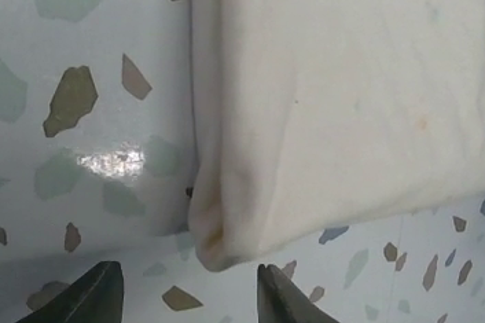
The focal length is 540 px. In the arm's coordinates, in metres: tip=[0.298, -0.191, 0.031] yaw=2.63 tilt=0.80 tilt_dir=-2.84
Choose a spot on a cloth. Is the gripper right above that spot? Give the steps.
Cloth: pixel (384, 6)
Spot straight below the gripper: (143, 243)
Gap right in the image ≈ 0.087 m
Gap up in the image ≈ 0.073 m
Image right, in the arm's axes = (cos(yaw), sin(yaw)) = (cos(2.63), sin(2.63)) = (-0.872, 0.490)
Image up, in the arm's axes = (-sin(yaw), cos(yaw)) = (-0.490, -0.872)
Move = gap right × image right + gap up × image up = 0.087 × (-0.872, 0.490) + 0.073 × (-0.490, -0.872) = (-0.112, -0.021) m
Goal = tip + move = (0.298, -0.191) + (-0.112, -0.021) = (0.186, -0.212) m
Distance to move = √((-0.112)² + (-0.021)²) = 0.114 m
Lined up (within 0.02 m)? 0.114 ≥ 0.02, so no
